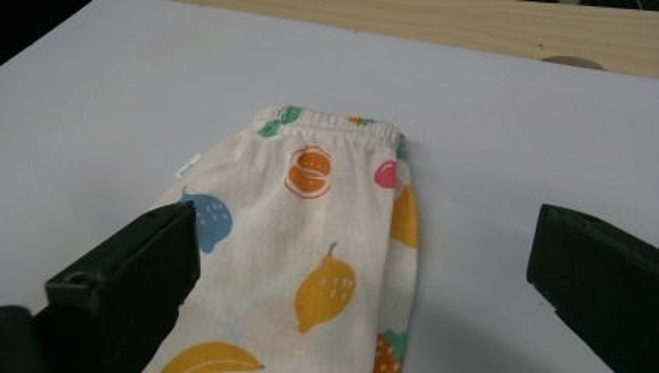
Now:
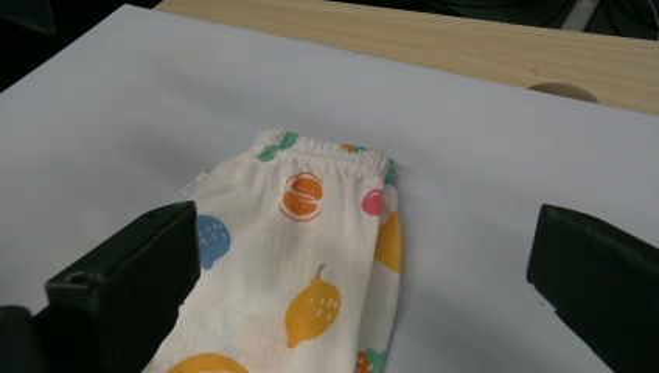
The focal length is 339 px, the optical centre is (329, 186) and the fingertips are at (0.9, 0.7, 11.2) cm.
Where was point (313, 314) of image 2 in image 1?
[326, 296]
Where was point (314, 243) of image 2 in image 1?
[324, 220]
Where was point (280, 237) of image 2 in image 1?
[286, 215]
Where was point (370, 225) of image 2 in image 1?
[384, 198]
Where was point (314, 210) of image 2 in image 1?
[322, 186]
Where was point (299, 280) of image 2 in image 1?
[308, 261]
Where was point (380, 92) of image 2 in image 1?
[383, 67]
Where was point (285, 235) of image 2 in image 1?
[291, 213]
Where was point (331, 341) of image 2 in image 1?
[347, 322]
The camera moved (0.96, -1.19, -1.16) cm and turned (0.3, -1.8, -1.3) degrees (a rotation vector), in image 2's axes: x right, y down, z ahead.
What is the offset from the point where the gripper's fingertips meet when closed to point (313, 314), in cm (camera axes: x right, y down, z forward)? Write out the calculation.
Same point in image 1: (326, 296)
Lens distortion: small
Corrected for the turn = (326, 296) rotated by (-0.3, 1.8, 1.3) degrees = (334, 298)
Parallax in x = 334 - 313 = 21 px
Pixels from centre = 334 - 329 = 5 px
Depth = (focal length * move right - pixels from centre * move ahead) / parallax = (339 * 0.96 - 5 * (-1.16)) / 21 = (325.44 - (-5.8)) / 21 = 331.24 / 21 = 15.8 cm
Right of the camera = (x - centre x) * depth / focal length = (313 - 329) * 15.8 / 339 = -0.7 cm
Down from the camera = (y - centre y) * depth / focal length = (314 - 186) * 15.8 / 339 = 6.0 cm
From the fingertips = (right, down, depth) - fingertips = (-0.7, 6.0, 15.8) - (0.9, 0.7, 11.2) = (-1.6, 5.3, 4.6) cm
Would closing now pinch that exact spot? no
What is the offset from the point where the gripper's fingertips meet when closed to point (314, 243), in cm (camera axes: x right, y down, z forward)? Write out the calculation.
Same point in image 1: (324, 220)
Lens distortion: small
Corrected for the turn = (324, 220) rotated by (-0.3, 1.8, 1.3) degrees = (334, 222)
Parallax in y = 222 - 243 = -21 px
Pixels from centre = 222 - 186 = 36 px
Depth = (focal length * move down - pixels from centre * move ahead) / parallax = (339 * (-1.19) - 36 * (-1.16)) / (-21) = (-403.41 - (-41.76)) / (-21) = -361.65 / (-21) = 17.2 cm
Right of the camera = (x - centre x) * depth / focal length = (314 - 329) * 17.2 / 339 = -0.8 cm
Down from the camera = (y - centre y) * depth / focal length = (243 - 186) * 17.2 / 339 = 2.9 cm
From the fingertips = (right, down, depth) - fingertips = (-0.8, 2.9, 17.2) - (0.9, 0.7, 11.2) = (-1.7, 2.2, 6.0) cm
Would closing now pinch that exact spot? no
